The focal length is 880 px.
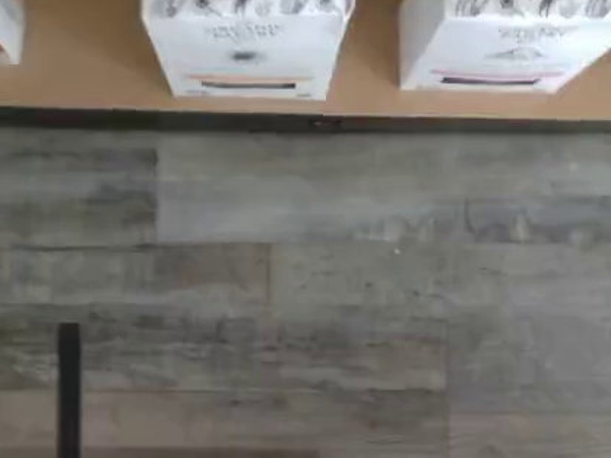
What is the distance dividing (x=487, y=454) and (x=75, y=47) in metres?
0.47

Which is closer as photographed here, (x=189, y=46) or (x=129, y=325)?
(x=189, y=46)

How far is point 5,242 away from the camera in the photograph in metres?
0.74

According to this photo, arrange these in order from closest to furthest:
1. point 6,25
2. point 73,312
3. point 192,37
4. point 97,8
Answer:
point 192,37
point 6,25
point 97,8
point 73,312

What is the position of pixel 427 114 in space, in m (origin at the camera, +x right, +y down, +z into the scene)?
(0.096, -0.090, 0.702)

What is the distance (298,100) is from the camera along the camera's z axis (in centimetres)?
68.9

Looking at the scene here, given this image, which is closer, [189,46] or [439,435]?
[189,46]

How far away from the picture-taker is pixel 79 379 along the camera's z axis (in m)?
0.73

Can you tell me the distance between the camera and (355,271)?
0.75m

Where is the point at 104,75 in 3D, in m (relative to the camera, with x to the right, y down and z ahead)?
(-0.158, -0.120, 0.687)

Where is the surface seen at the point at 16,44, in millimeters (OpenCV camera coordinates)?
(-222, -141, 672)

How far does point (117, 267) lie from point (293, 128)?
0.19 metres

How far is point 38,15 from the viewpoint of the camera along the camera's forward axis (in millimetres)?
688

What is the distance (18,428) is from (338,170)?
346 mm

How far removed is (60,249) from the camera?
74.3 cm

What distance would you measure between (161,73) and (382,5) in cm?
18.3

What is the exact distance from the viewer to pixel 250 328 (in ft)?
2.44

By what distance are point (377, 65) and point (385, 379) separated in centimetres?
25.9

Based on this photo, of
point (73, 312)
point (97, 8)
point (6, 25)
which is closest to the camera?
point (6, 25)

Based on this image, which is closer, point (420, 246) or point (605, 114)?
point (605, 114)

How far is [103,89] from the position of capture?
0.69m

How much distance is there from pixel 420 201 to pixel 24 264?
343mm

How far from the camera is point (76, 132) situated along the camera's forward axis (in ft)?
2.48
